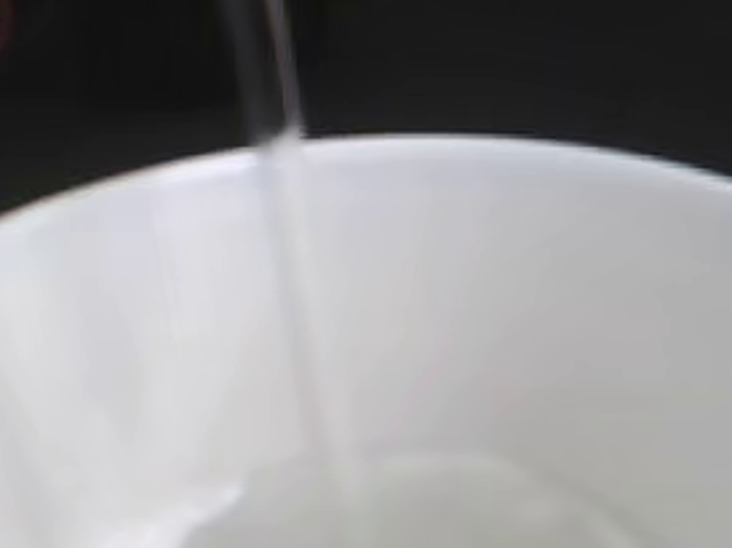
the spot at pixel (x=156, y=134) depth (mm): 418
camera depth of the spot at pixel (x=669, y=143) (mm): 375
sensor-to-spot at pixel (x=623, y=108) distance (mm): 396
the spot at pixel (x=511, y=52) distance to camera (mm): 442
